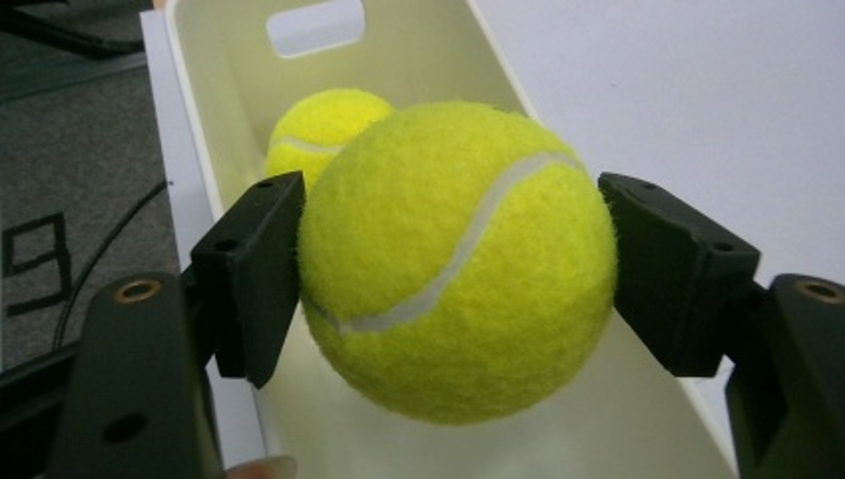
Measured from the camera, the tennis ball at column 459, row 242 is 0.075 m away.
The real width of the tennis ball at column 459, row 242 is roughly 0.065 m.
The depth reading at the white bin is 0.173 m.
